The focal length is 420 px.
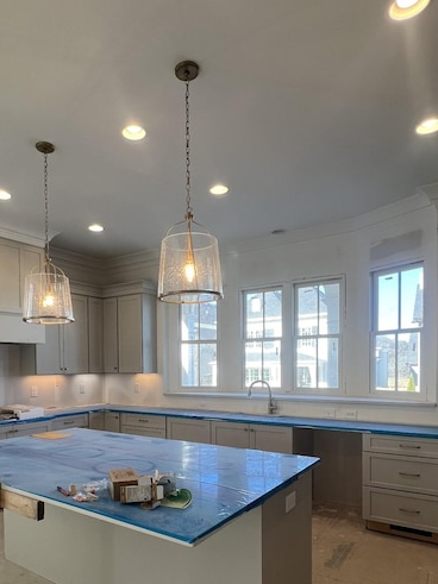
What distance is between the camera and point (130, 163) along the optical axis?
3327 mm

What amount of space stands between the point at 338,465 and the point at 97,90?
3.89 m

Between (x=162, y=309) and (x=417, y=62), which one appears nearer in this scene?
(x=417, y=62)

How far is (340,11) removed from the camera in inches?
82.8

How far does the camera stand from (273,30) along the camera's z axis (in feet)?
7.12

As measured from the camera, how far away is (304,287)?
4964 millimetres

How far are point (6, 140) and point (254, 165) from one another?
5.75ft

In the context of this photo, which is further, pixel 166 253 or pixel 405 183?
pixel 405 183

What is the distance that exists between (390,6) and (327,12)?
0.25m

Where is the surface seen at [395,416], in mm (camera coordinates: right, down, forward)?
(1664, 1223, 4071)

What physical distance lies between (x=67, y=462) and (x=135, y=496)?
894 millimetres

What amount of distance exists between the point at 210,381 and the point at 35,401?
2.24 meters

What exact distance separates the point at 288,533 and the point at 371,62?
93.0 inches

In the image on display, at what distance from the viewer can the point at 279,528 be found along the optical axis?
192 centimetres

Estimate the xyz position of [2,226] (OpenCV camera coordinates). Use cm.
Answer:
(-225, -65, 436)

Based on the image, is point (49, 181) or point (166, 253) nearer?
point (166, 253)

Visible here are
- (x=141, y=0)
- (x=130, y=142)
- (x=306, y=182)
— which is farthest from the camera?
(x=306, y=182)

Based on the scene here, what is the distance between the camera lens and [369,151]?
3370mm

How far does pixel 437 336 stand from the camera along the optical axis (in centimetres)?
399

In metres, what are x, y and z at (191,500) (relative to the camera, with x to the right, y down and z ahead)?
(-0.11, 0.88, 1.65)

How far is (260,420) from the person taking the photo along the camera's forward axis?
4.20m

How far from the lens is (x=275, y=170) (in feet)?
11.7

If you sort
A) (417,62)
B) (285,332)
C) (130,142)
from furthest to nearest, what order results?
(285,332), (130,142), (417,62)
